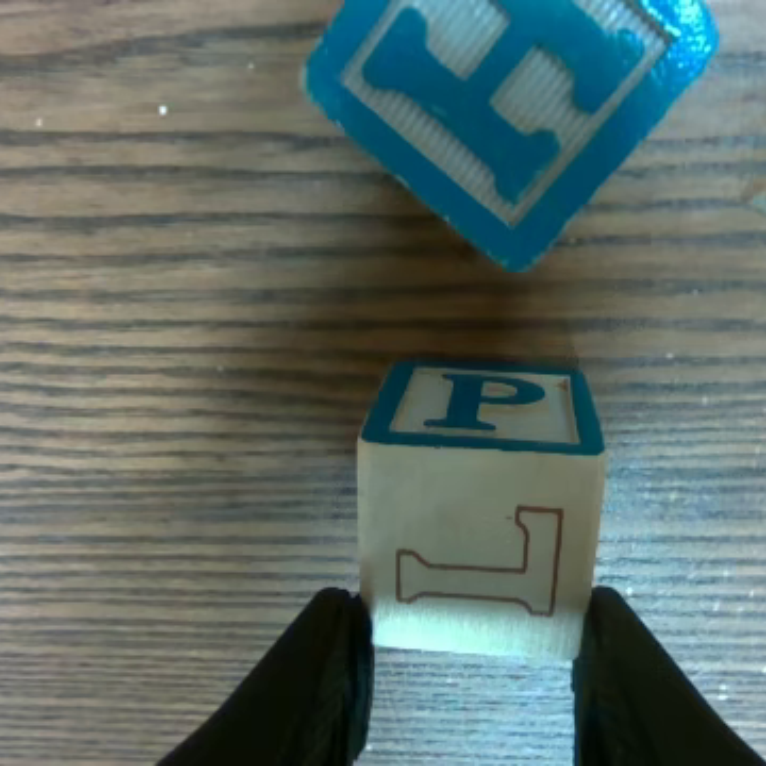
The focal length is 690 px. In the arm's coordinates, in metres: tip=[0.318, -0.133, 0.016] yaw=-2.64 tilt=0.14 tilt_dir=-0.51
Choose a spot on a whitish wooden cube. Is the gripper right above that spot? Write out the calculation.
Whitish wooden cube: pixel (481, 458)
Going straight down, the gripper lands at: (442, 628)
Gap right in the image ≈ 0.005 m
Gap up in the image ≈ 0.029 m
Image right, in the arm's axes = (cos(yaw), sin(yaw)) = (cos(-2.64), sin(-2.64)) = (-0.877, -0.481)
Image up, in the arm's axes = (-sin(yaw), cos(yaw)) = (0.481, -0.877)
Move = gap right * image right + gap up * image up = 0.005 * (-0.877, -0.481) + 0.029 * (0.481, -0.877) = (0.010, -0.028) m
Target = tip + move = (0.318, -0.133) + (0.010, -0.028) = (0.328, -0.161) m
Length of the move = sqrt(0.010^2 + (-0.028)^2) = 0.030 m
Lined up (within 0.02 m)? 0.030 >= 0.02, so no
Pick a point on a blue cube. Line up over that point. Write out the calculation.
Blue cube: pixel (501, 94)
Going straight down, the gripper lands at: (442, 628)
Gap right in the image ≈ 0.005 m
Gap up in the image ≈ 0.068 m
Image right, in the arm's axes = (cos(yaw), sin(yaw)) = (cos(-2.64), sin(-2.64)) = (-0.877, -0.481)
Image up, in the arm's axes = (-sin(yaw), cos(yaw)) = (0.481, -0.877)
Move = gap right * image right + gap up * image up = 0.005 * (-0.877, -0.481) + 0.068 * (0.481, -0.877) = (0.028, -0.062) m
Target = tip + move = (0.318, -0.133) + (0.028, -0.062) = (0.346, -0.195) m
Length of the move = sqrt(0.028^2 + (-0.062)^2) = 0.068 m
Lined up before the move (within 0.02 m)? 0.068 >= 0.02, so no
